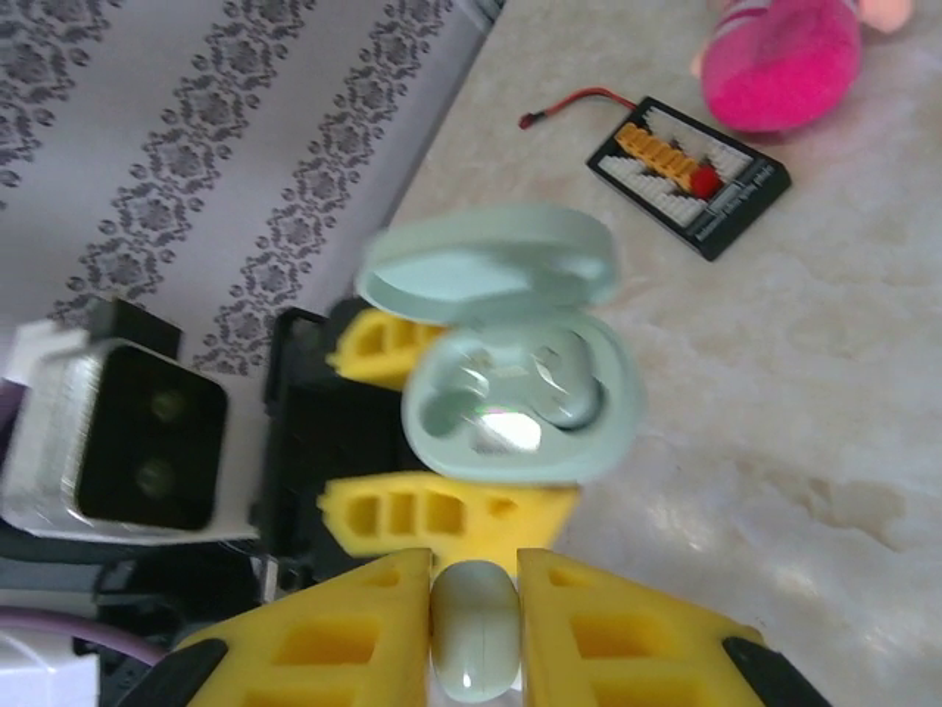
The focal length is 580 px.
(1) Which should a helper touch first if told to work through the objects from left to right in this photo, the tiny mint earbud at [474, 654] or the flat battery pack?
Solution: The tiny mint earbud.
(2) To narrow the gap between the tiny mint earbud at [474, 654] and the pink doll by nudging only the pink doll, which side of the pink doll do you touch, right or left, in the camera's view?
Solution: Right.
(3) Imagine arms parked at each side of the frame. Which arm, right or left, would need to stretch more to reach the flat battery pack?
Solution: Left.
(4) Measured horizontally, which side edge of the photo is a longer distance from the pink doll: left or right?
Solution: Left.
